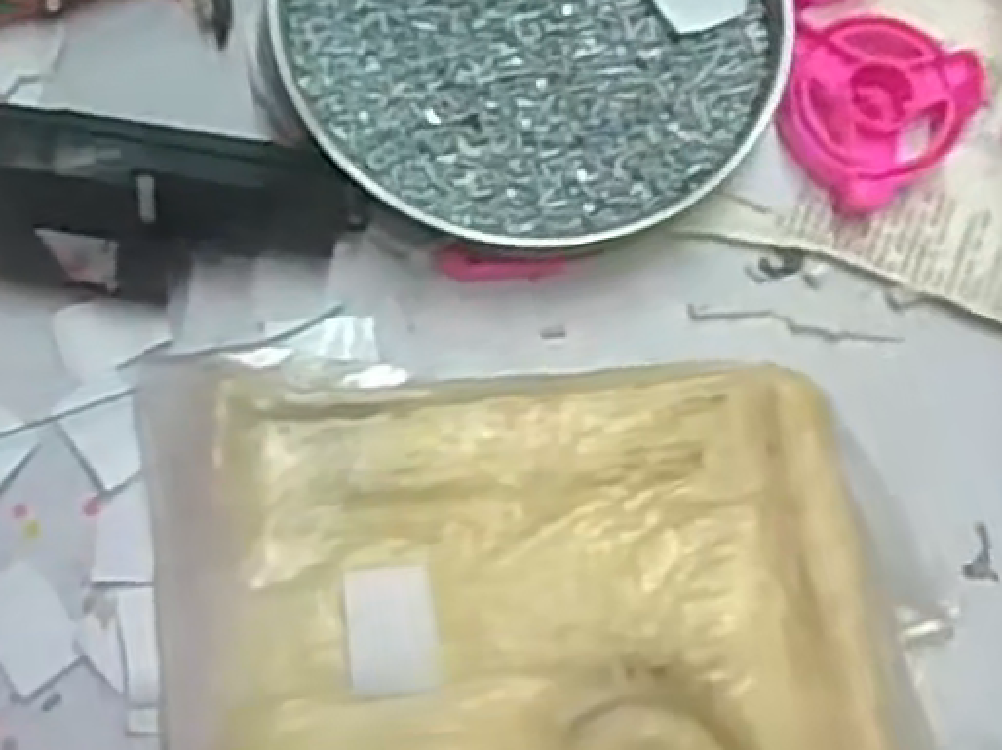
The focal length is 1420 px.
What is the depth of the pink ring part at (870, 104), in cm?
38.7
